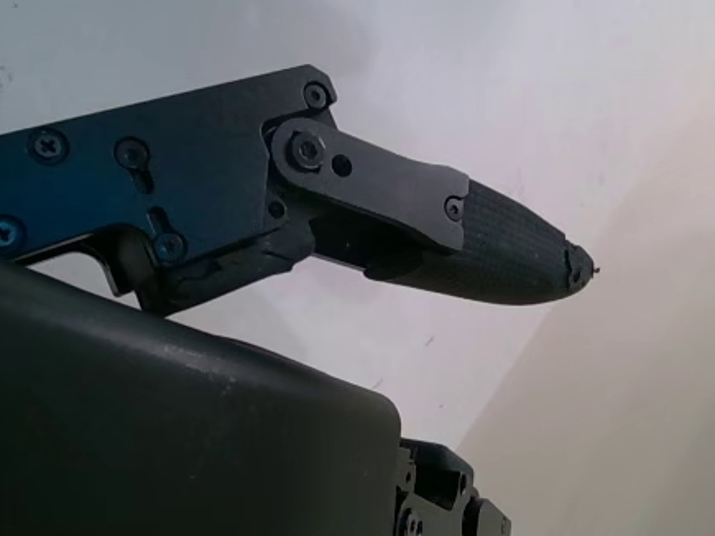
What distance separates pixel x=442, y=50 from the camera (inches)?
Depth: 10.0 in.
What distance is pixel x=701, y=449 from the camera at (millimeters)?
624 mm.
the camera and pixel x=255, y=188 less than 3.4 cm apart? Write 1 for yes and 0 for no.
0
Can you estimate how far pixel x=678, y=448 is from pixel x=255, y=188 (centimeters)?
That's roughly 66.2 cm.
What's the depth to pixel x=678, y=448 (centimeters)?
63.0 cm or so.
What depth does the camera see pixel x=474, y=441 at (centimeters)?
It's 47.4 cm away.
